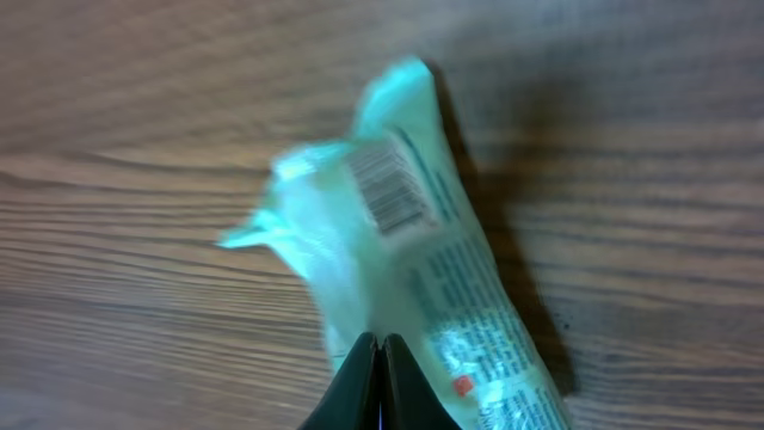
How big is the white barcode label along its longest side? about 0.028 metres
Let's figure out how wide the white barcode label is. about 0.018 metres
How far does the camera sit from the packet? about 0.120 metres
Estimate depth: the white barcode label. about 0.115 metres
